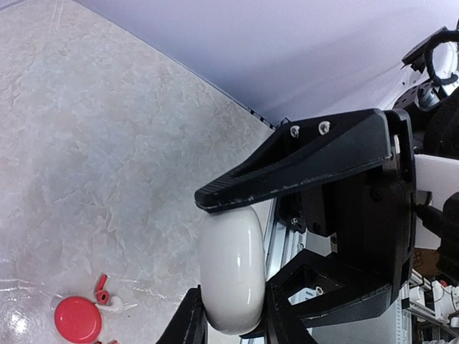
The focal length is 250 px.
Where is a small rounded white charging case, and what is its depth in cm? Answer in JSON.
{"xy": [233, 272], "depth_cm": 7.7}
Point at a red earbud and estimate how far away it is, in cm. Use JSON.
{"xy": [101, 288], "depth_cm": 22.5}
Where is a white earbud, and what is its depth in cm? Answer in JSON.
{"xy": [118, 304], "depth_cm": 22.4}
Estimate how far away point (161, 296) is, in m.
0.259
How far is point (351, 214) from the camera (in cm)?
12.5
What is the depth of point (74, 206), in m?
0.254
